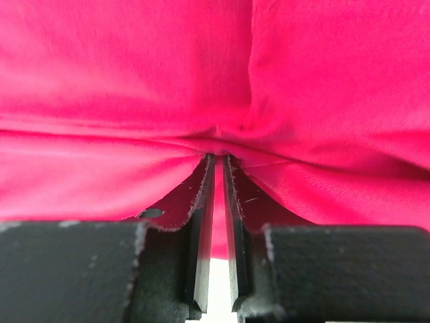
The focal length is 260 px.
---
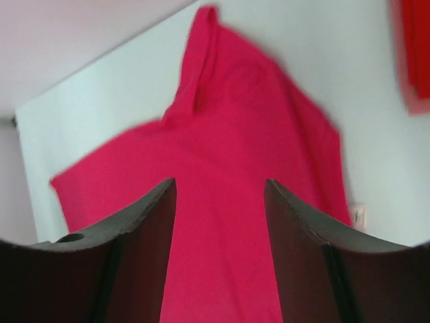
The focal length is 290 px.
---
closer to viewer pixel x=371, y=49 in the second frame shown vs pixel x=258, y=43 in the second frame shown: pixel x=371, y=49 in the second frame shown
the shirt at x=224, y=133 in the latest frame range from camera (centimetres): 41.7
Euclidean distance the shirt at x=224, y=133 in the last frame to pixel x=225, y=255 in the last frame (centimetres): 18.8
